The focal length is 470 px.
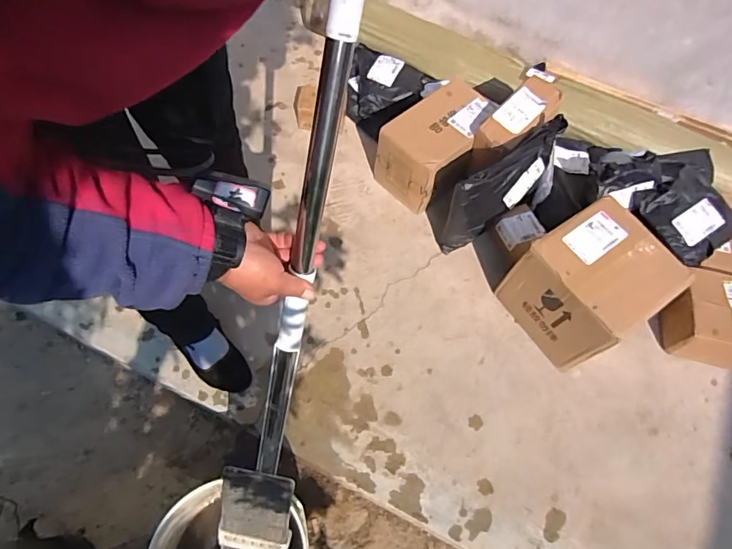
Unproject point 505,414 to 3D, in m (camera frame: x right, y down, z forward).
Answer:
(0.304, 0.304, 1.021)

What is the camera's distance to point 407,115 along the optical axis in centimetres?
114.6

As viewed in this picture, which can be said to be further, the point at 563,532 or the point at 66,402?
the point at 66,402

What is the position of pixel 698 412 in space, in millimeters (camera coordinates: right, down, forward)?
(744, 308, 1051)

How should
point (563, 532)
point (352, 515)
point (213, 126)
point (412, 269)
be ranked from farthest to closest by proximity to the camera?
point (412, 269) → point (352, 515) → point (563, 532) → point (213, 126)

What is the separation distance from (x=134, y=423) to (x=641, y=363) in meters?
1.19

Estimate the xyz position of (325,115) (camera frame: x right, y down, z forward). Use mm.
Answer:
(-35, -139, 410)

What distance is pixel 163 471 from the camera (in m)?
1.03

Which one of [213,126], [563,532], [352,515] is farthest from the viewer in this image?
[352,515]

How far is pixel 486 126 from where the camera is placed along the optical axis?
1073mm

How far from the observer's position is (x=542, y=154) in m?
1.06

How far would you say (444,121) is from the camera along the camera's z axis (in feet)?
3.70

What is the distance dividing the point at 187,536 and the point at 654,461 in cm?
96.1

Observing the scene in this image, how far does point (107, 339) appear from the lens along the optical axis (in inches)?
39.73

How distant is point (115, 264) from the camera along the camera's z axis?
14.02 inches

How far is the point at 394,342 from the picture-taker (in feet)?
3.49

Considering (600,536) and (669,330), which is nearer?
(600,536)

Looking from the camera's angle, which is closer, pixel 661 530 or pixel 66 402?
pixel 661 530

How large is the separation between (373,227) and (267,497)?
0.70 metres

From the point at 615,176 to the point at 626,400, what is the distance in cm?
52.2

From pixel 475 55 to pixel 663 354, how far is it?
0.93 m

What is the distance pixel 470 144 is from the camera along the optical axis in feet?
3.67

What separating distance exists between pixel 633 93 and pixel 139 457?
159.0 cm
